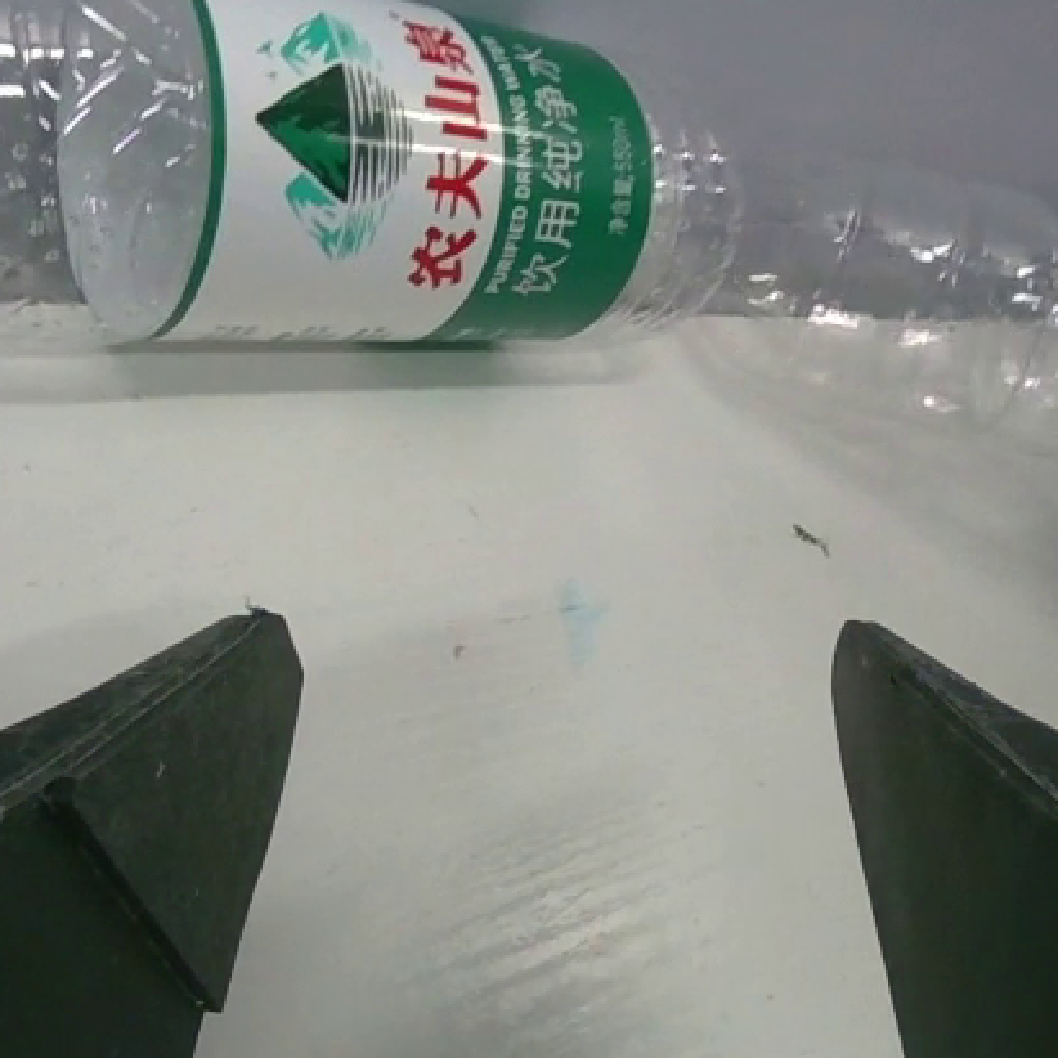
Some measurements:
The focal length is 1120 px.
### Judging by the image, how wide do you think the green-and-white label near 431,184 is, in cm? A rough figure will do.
I'd put it at 6 centimetres.

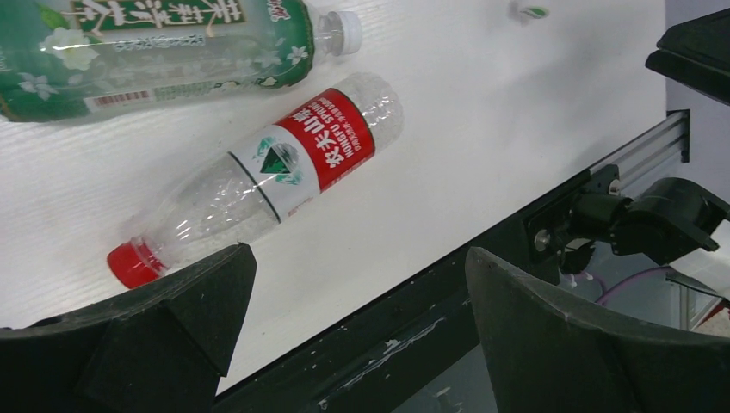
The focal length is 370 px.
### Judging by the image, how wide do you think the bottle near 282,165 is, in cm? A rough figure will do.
I'd put it at 6 centimetres.

